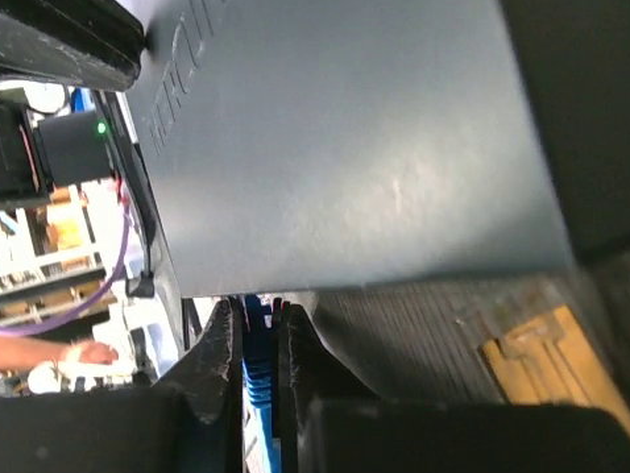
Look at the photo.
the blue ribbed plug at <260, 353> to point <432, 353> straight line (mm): 47
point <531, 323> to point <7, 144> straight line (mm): 421
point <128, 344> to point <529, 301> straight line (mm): 1014
